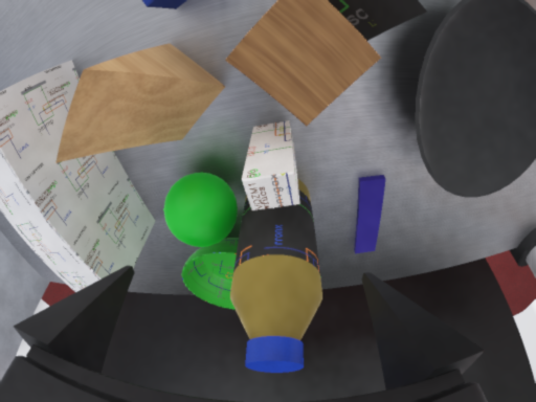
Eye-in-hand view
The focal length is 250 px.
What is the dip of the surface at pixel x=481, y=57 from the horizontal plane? 0°
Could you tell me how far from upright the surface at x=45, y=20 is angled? 90°
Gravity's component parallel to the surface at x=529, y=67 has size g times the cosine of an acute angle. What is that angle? 54°
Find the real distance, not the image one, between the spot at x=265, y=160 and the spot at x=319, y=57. 5.9 cm
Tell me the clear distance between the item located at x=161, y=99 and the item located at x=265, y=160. 3.4 cm
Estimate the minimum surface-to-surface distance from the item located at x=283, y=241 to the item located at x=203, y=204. 0.4 cm
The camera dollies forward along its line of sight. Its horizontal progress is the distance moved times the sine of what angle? 39°
